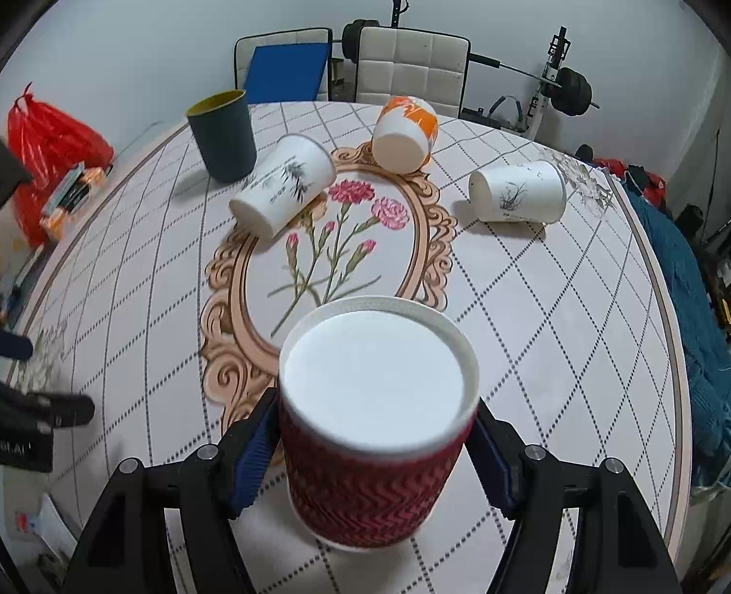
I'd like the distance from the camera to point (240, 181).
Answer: 286 millimeters
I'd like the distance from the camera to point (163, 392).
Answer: 163 millimeters
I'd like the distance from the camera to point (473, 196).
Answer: 238 millimeters
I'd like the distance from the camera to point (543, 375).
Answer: 177 millimeters
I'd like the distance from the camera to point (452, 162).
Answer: 313 millimeters
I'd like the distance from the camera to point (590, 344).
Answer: 190 millimeters
